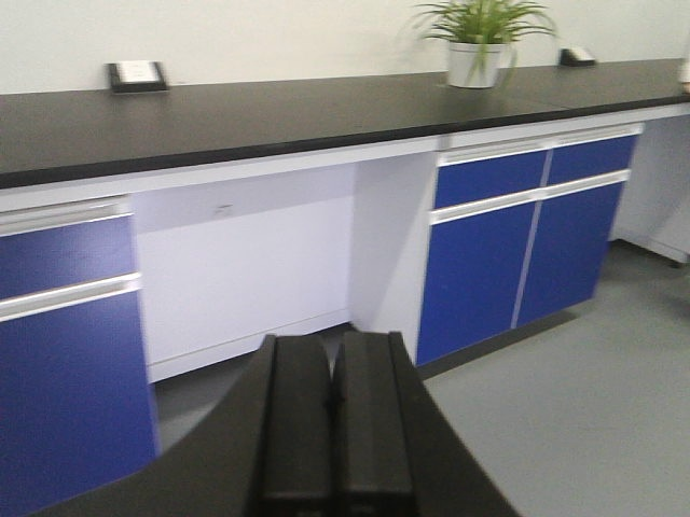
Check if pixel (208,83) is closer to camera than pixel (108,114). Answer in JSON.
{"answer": false}
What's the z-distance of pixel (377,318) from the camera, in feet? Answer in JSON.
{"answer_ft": 5.2}
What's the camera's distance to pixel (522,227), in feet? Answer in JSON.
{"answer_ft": 4.9}
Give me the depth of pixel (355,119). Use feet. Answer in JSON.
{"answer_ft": 3.9}
